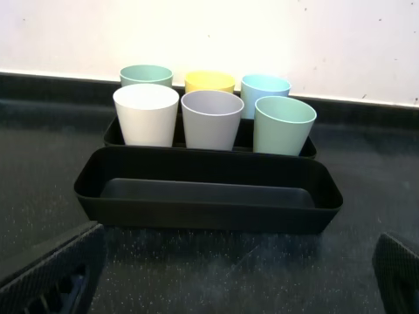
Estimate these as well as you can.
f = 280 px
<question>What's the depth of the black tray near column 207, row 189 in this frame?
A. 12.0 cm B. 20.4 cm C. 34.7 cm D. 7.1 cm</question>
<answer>C</answer>
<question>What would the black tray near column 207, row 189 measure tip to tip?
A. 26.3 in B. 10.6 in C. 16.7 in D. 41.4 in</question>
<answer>B</answer>
